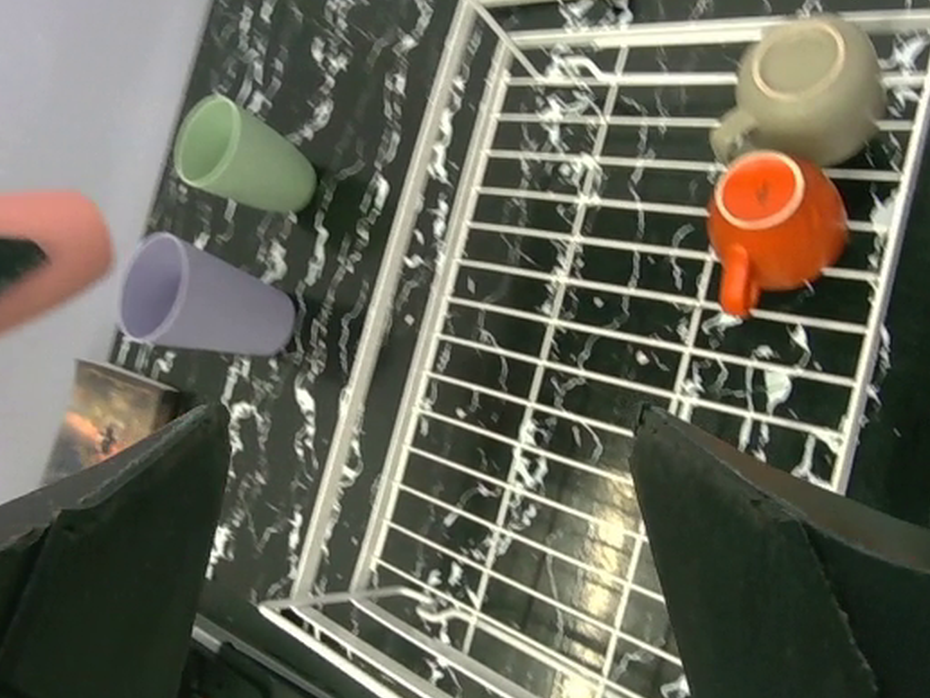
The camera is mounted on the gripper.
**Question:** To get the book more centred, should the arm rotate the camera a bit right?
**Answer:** no

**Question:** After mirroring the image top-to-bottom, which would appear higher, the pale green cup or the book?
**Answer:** the book

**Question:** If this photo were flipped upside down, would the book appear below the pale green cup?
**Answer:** no

